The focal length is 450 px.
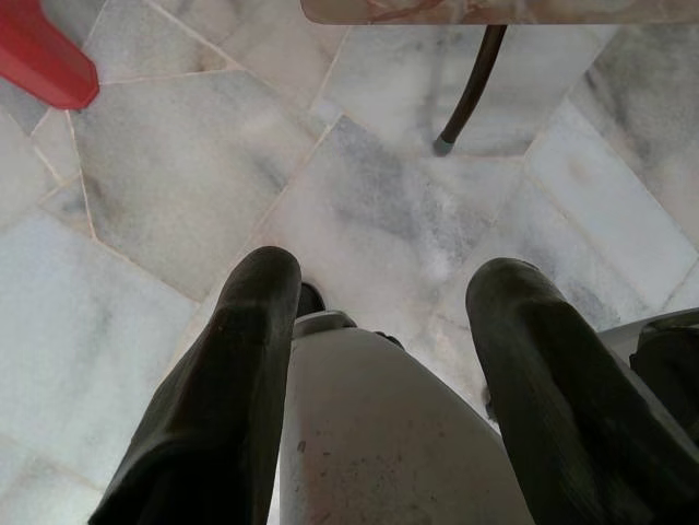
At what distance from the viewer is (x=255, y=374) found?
63mm

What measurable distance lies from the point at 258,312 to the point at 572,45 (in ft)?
2.56

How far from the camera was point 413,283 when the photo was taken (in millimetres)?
649

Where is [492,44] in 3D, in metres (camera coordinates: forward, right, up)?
(0.489, 0.157, 0.240)

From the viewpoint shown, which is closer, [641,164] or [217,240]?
[217,240]

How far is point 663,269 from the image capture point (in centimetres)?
68.8

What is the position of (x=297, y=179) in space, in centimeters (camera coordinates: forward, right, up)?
(63.7, -7.5, 11.7)

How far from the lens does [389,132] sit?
649 mm

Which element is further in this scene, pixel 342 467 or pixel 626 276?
pixel 626 276

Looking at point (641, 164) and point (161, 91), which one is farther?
point (641, 164)

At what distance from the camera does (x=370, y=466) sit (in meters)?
0.10

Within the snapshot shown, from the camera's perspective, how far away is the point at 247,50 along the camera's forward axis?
63.3cm

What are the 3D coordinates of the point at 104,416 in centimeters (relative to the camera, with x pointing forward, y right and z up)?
(61.1, -33.7, -21.1)

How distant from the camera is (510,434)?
0.275 feet

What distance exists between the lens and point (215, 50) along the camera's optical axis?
630 mm

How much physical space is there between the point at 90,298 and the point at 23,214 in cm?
14.3

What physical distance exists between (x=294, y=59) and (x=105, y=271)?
398 mm

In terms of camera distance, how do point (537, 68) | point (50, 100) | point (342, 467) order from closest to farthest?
point (342, 467), point (50, 100), point (537, 68)

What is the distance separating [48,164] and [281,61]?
1.147 ft

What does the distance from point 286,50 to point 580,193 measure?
0.49m

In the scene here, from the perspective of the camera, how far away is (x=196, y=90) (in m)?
0.63

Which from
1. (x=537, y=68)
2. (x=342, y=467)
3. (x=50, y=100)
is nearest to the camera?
(x=342, y=467)

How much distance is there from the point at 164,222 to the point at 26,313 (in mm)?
220
